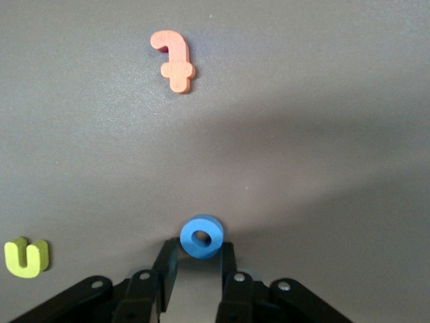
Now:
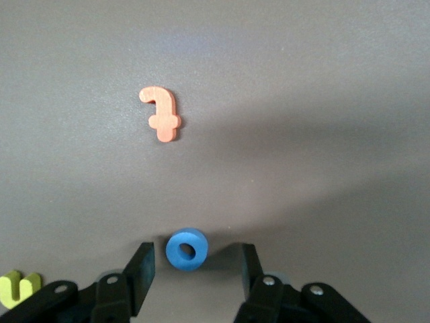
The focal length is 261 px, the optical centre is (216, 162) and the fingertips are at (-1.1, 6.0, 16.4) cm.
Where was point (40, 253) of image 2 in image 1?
[47, 219]
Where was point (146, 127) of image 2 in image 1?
[158, 79]
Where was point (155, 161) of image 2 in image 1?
[168, 117]
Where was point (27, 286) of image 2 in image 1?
[34, 252]
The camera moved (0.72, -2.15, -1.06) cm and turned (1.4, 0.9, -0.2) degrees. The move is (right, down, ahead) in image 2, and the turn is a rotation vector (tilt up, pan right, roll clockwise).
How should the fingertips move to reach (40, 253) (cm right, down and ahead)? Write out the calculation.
Same point in image 1: (47, 219)
Lens distortion: small
Corrected for the turn = (47, 219) rotated by (-1.4, -0.9, 0.2) degrees = (40, 226)
Disparity in y = 226 - 253 = -27 px
Pixels from centre = 226 - 162 = 64 px
Depth = (focal length · move down - pixels from centre · move ahead) / disparity = (261 · (-2.15) - 64 · (-1.06)) / (-27) = (-561.15 - (-67.84)) / (-27) = -493.31 / (-27) = 18.3 cm
Right of the camera ≈ -12.5 cm
Down from the camera ≈ 6.5 cm
Offset = (right, down, depth) - fingertips = (-12.5, 6.5, 18.3) - (-1.1, 6.0, 16.4) = (-11.4, 0.5, 1.9) cm
Is that point where the fingertips would close? no
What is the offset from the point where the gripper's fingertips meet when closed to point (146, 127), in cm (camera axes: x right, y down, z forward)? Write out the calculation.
Same point in image 1: (158, 79)
Lens distortion: small
Corrected for the turn = (158, 79) rotated by (-1.4, -0.9, 0.2) degrees = (154, 85)
Disparity in y = 85 - 127 = -42 px
Pixels from centre = 85 - 162 = -77 px
Depth = (focal length · move down - pixels from centre · move ahead) / disparity = (261 · (-2.15) - (-77) · (-1.06)) / (-42) = (-561.15 - 81.62) / (-42) = -642.77 / (-42) = 15.3 cm
Right of the camera = (x - centre x) · depth / focal length = (146 - 216) · 15.3 / 261 = -4.1 cm
Down from the camera = (y - centre y) · depth / focal length = (127 - 162) · 15.3 / 261 = -2.1 cm
Offset = (right, down, depth) - fingertips = (-4.1, -2.1, 15.3) - (-1.1, 6.0, 16.4) = (-3.0, -8.1, -1.1) cm
Is that point where the fingertips would close? no
